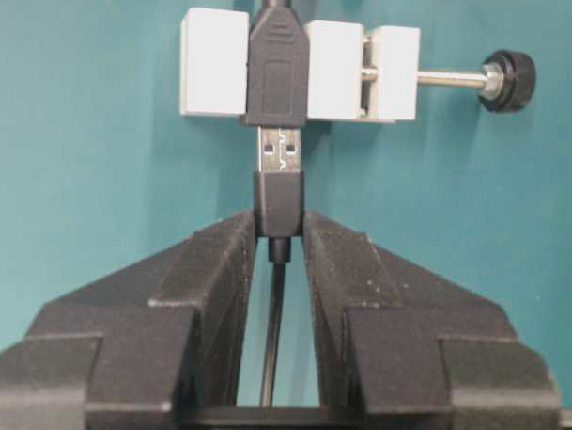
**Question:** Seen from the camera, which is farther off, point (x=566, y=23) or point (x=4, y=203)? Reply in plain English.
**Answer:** As for point (x=566, y=23) and point (x=4, y=203), the farther away is point (x=566, y=23).

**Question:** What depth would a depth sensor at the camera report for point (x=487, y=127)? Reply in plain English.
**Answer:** Measured from the camera, point (x=487, y=127) is 8.2 centimeters away.

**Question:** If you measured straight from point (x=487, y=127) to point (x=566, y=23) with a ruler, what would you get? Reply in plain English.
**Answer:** The real-world distance between point (x=487, y=127) and point (x=566, y=23) is approximately 1.9 centimeters.

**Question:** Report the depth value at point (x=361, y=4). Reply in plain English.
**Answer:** Point (x=361, y=4) appears at a camera distance of 7.2 centimeters.

